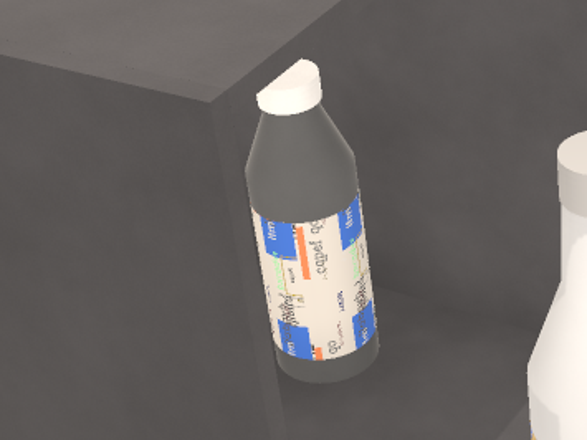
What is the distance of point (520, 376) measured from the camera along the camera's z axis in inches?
32.20

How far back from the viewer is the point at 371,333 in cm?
83.4

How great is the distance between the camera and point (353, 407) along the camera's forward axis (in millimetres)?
814

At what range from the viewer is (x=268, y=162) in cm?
77.4

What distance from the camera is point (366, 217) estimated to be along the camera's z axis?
2.863 ft

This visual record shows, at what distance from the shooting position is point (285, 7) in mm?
472

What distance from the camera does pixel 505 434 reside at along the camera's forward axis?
78.4cm

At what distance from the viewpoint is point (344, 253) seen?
0.797 m
